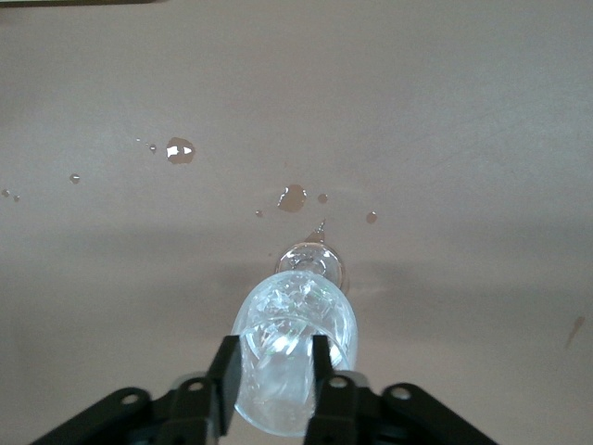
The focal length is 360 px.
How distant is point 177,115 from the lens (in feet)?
1.197

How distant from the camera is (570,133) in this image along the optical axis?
1.089ft

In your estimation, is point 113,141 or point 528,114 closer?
point 528,114

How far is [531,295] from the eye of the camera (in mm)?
352

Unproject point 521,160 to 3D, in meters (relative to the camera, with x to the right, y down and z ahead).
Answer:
(0.212, -0.060, 0.339)

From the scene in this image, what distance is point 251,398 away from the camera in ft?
0.581

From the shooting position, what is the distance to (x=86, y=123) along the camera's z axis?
0.375m

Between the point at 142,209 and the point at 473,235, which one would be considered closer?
the point at 473,235

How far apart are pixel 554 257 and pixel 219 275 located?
336mm

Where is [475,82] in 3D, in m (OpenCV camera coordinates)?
(0.167, -0.134, 0.335)

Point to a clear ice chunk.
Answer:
[276, 357]

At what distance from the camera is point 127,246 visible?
0.387 meters

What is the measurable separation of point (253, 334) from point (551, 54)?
362mm

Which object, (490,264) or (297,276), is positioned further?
(490,264)

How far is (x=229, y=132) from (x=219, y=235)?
107 mm

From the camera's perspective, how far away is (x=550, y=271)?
1.141 feet

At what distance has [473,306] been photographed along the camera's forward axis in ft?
1.178

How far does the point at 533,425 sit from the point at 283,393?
0.339m
